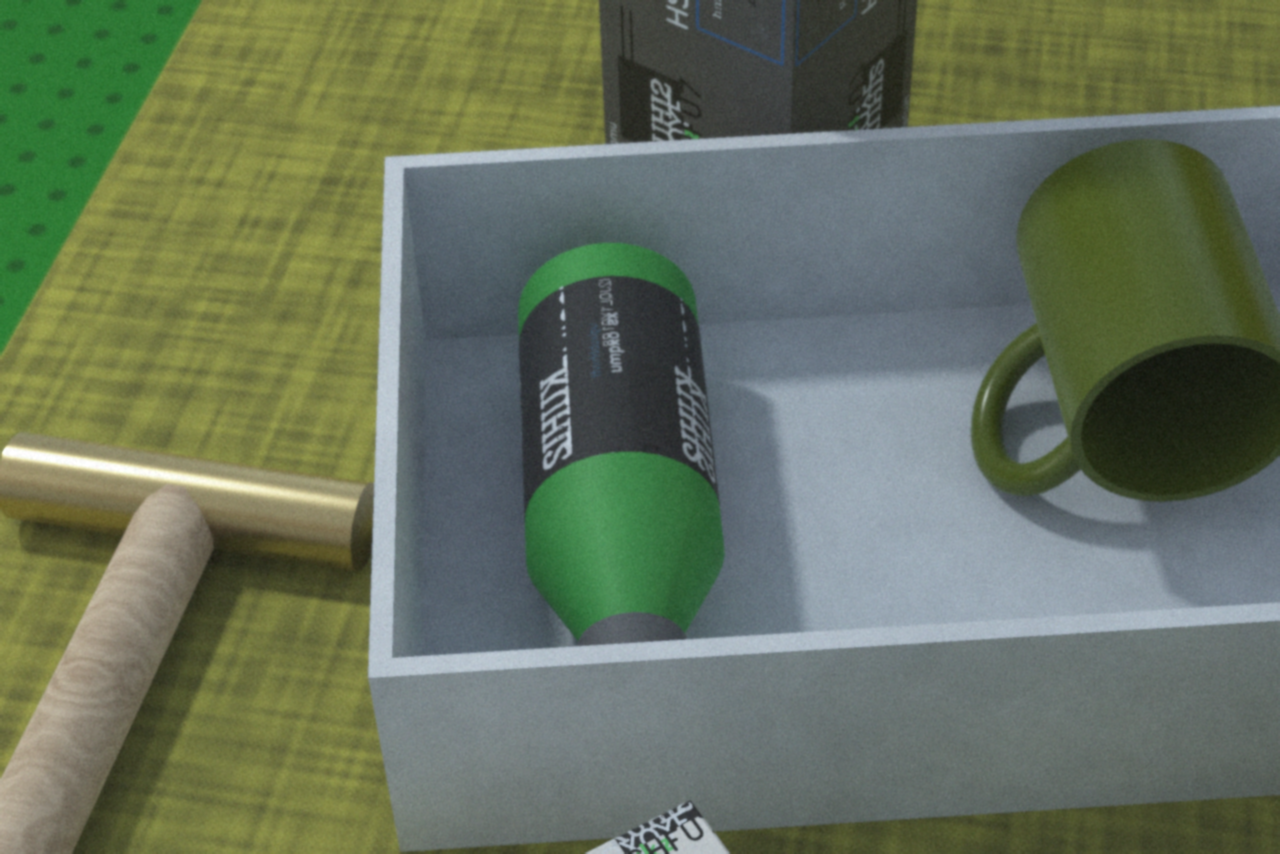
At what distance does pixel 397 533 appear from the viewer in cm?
57.2

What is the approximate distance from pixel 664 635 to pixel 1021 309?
0.682 feet

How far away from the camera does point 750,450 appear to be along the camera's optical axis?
68.1 cm

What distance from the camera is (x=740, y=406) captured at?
0.694m

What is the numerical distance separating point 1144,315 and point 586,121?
0.879 feet

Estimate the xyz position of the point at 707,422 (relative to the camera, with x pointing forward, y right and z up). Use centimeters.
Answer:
(63.8, 2.0, 0.1)

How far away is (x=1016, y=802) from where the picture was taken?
586mm

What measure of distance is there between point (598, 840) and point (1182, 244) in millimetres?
231

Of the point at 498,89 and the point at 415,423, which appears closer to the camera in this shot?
the point at 415,423

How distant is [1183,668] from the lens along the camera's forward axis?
0.549 m

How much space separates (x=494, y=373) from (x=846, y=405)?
11.3 centimetres

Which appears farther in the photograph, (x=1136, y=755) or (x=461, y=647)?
(x=461, y=647)

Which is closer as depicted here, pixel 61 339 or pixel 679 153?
pixel 679 153

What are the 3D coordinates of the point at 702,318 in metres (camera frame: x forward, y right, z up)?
(0.720, 0.020, 0.035)

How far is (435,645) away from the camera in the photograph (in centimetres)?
63.0

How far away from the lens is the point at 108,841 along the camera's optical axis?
59.0 cm

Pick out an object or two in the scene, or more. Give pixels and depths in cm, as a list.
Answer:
- bottle (617, 445): 60.7 cm

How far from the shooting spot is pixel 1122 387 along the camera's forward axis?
0.666 meters
